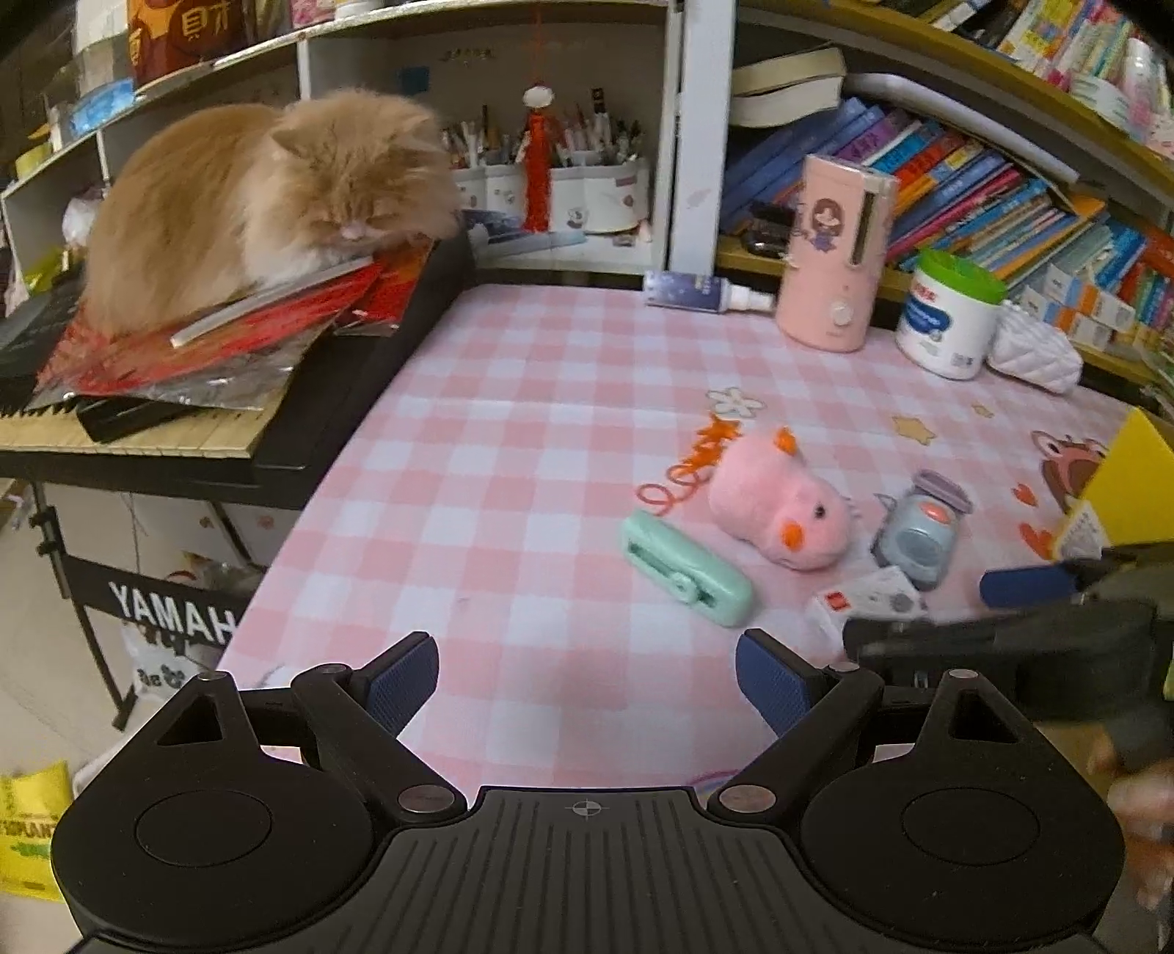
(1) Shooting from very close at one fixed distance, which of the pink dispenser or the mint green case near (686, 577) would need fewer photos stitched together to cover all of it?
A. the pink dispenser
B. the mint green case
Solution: B.
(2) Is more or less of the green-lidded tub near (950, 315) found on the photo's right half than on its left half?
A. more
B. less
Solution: A.
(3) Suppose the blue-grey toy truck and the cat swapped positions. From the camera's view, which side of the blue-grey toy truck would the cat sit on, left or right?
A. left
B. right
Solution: B.
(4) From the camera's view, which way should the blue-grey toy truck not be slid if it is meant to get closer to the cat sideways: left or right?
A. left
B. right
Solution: B.
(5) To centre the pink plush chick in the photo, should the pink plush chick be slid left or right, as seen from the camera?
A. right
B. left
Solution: B.
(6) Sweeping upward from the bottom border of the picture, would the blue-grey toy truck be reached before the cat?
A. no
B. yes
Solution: B.
